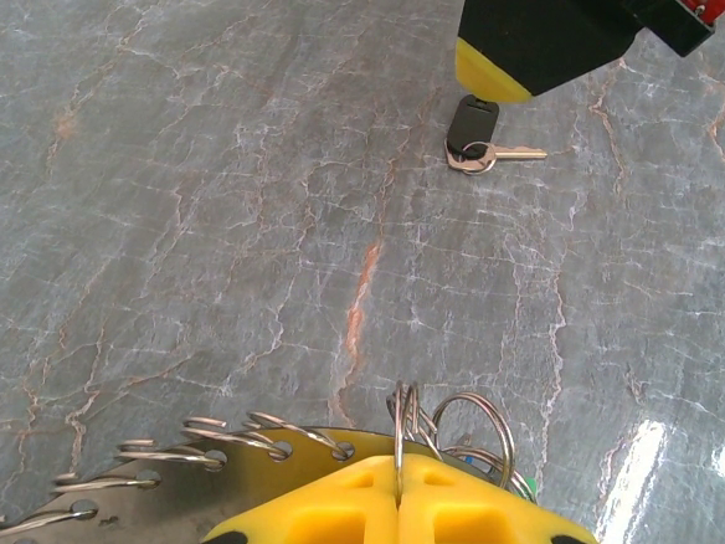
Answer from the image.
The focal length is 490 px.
Prompt: To tow the black tag near (473, 124) toward the nearer side edge of the picture, do you pull it right?
Response: yes

Prompt: In the camera's view, which way, right or left, should the key blade near (522, 153) be pushed to move it away from the gripper?
Response: right

